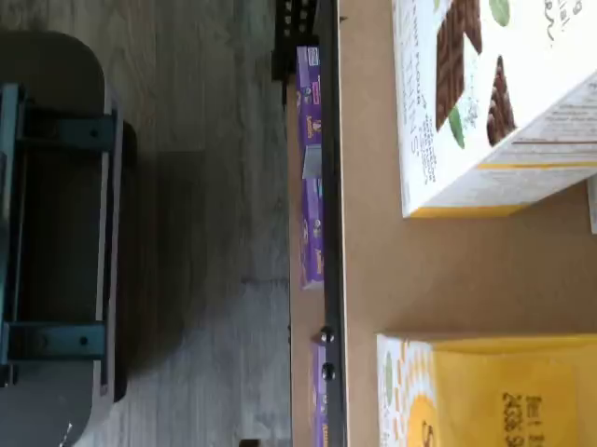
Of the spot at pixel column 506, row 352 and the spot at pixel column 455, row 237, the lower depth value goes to the spot at pixel column 506, row 352.
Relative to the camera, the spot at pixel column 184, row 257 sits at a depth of 1.001m.
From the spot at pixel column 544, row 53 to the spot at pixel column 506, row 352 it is 0.071m.
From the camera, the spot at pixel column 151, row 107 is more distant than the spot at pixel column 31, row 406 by 0.423m.
